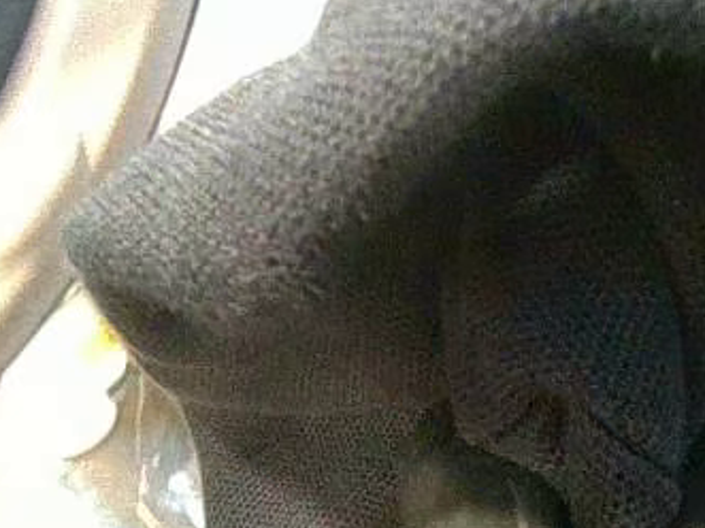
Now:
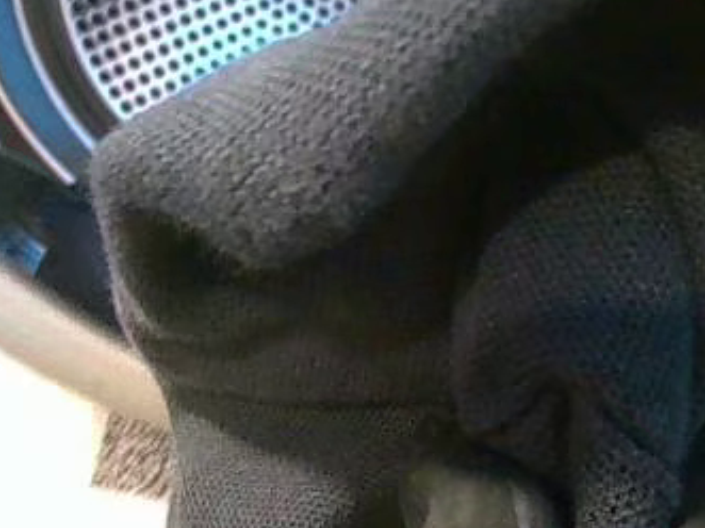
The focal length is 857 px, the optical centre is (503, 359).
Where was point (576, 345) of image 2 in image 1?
moved
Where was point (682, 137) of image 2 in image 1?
moved
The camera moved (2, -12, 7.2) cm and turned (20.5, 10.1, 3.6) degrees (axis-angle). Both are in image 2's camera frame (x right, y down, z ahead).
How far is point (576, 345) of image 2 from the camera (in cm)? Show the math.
Match in image 1: it moved, so can't triangulate
Depth by eye ≈ 7.3 cm
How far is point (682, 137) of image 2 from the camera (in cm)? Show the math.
Match in image 1: it moved, so can't triangulate
Depth by eye ≈ 7.0 cm
